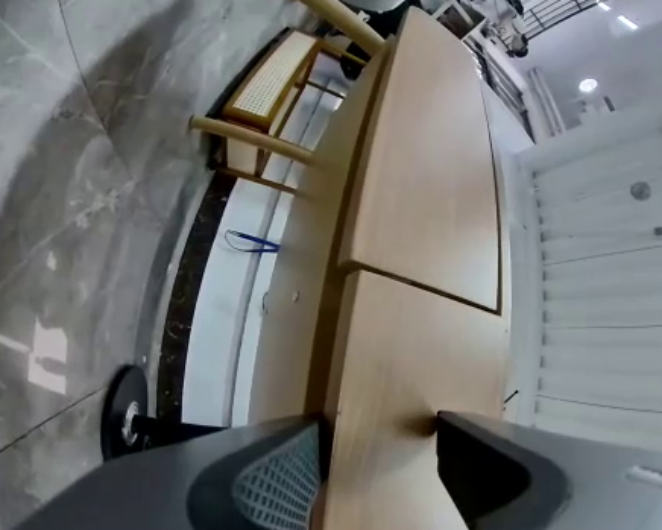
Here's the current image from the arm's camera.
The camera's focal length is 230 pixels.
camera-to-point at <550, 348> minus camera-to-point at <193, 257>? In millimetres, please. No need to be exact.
703
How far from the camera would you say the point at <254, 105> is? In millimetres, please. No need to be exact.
640
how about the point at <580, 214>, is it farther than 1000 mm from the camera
yep
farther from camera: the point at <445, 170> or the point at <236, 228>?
point at <236, 228>
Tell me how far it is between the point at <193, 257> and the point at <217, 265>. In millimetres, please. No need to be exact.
95
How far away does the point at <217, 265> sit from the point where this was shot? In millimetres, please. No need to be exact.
894
